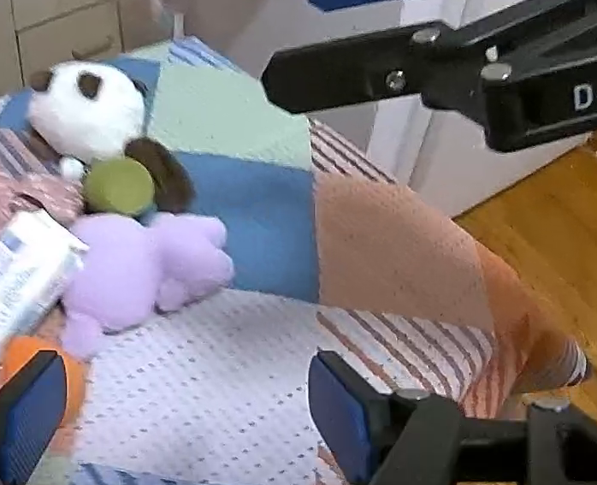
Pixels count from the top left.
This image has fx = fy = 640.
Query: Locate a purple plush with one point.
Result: (138, 276)
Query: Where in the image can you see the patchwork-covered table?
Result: (259, 362)
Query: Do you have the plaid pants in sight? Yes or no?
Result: no
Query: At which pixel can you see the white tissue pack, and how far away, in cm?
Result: (15, 294), 30.3 cm
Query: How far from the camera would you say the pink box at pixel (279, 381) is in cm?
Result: I can't see the pink box here.
